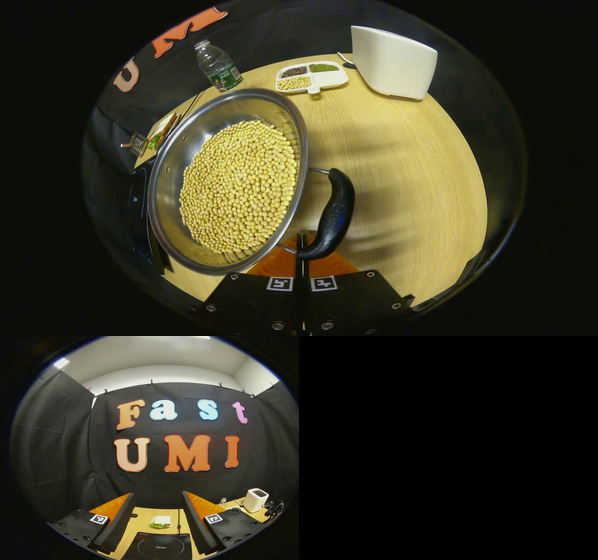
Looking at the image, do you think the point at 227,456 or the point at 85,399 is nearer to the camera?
the point at 227,456

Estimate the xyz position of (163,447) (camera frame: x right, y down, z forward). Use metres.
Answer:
(0.100, -0.001, 0.697)

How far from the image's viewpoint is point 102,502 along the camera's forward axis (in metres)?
0.750

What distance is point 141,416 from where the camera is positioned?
0.750 metres

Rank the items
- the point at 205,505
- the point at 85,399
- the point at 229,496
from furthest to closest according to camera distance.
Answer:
1. the point at 85,399
2. the point at 229,496
3. the point at 205,505

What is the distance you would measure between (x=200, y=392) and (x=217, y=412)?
0.261 metres

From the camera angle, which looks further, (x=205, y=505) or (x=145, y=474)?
(x=145, y=474)

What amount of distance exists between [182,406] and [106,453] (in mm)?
774

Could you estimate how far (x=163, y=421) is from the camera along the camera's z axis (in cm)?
70.6

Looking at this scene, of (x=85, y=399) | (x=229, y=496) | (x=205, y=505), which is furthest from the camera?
(x=85, y=399)

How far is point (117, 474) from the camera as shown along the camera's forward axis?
0.790 meters

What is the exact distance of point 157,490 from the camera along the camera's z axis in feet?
2.299

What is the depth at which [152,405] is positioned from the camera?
2.412 ft

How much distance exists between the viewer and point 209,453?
24.14 inches

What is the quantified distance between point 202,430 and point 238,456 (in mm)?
397

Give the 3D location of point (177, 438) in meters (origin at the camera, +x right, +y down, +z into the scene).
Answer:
(0.197, -0.080, 0.668)

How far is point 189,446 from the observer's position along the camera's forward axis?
2.129 ft

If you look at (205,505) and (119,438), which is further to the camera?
(119,438)

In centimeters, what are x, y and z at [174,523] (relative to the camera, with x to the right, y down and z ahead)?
(14.9, 55.5, 45.4)

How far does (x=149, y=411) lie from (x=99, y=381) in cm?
207.9

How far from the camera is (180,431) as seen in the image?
67.0 cm

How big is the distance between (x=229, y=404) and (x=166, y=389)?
58.8 cm

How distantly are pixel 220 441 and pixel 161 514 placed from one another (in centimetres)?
74.9
